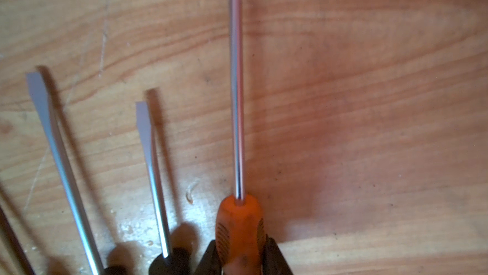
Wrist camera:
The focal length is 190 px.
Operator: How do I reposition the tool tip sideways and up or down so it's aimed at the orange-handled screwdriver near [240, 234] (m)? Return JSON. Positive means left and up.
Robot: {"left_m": 0.001, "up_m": 0.023}
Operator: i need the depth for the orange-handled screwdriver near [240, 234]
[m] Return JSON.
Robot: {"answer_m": 0.076}
